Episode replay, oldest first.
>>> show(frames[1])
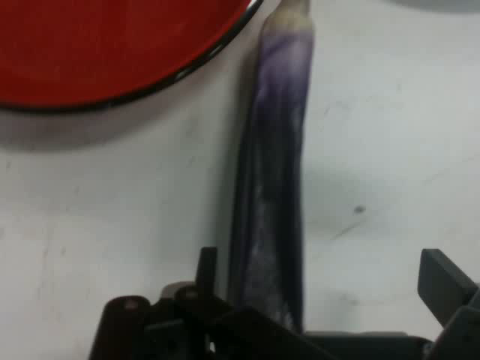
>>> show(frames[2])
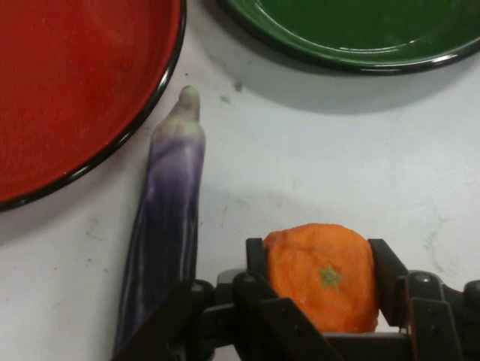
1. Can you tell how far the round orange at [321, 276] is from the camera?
The round orange at [321, 276] sits about 0.16 m away.
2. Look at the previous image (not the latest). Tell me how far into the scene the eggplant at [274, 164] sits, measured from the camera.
Close to 0.21 m.
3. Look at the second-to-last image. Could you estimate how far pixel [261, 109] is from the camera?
It's roughly 0.22 m from the lens.
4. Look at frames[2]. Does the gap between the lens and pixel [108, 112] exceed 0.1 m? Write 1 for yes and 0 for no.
1
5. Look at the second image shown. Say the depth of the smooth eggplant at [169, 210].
About 0.22 m from the camera.
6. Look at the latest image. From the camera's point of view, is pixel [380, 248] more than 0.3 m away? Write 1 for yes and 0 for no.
0
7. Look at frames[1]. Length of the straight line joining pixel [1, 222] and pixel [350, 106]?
It comes to 0.20 m.
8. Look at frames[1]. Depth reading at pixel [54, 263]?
0.24 m or so.
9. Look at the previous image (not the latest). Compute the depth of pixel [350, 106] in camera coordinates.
That's 0.25 m.
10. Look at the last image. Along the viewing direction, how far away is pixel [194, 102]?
Approximately 0.25 m.
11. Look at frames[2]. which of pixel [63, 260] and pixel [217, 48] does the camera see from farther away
Pixel [217, 48] is the farther one.
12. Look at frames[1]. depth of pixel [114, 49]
The depth is 0.25 m.
